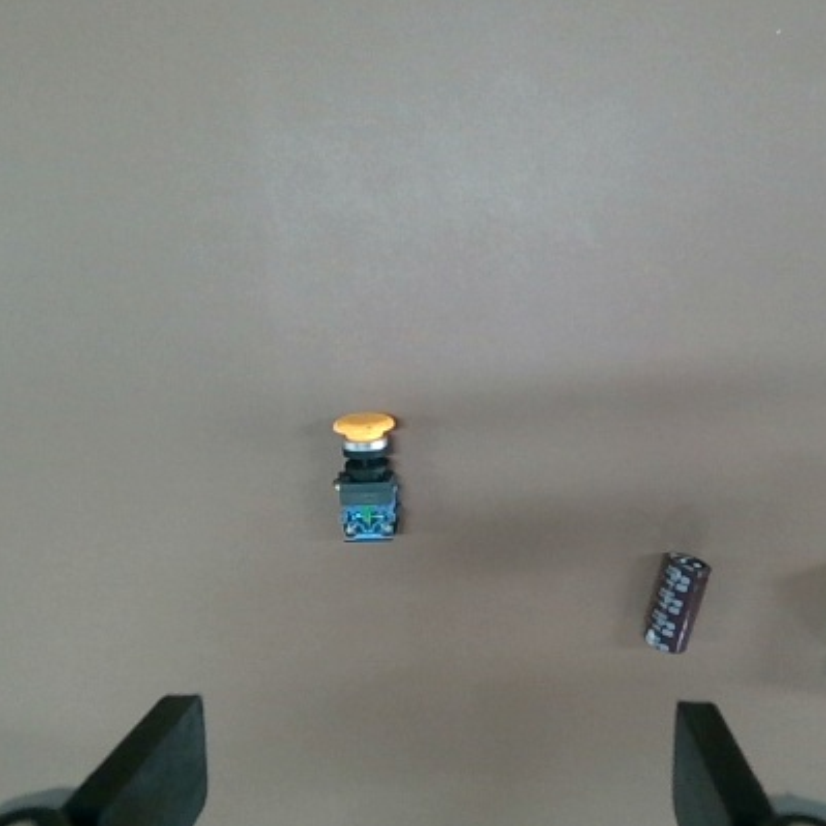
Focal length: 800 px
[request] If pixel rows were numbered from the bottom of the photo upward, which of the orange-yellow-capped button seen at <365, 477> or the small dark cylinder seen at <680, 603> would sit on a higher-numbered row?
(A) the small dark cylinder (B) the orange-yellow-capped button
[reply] (B) the orange-yellow-capped button
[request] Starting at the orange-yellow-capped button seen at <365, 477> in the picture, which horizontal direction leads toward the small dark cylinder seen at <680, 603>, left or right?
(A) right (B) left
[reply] (A) right
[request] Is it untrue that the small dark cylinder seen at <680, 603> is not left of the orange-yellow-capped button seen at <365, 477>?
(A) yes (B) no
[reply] (B) no
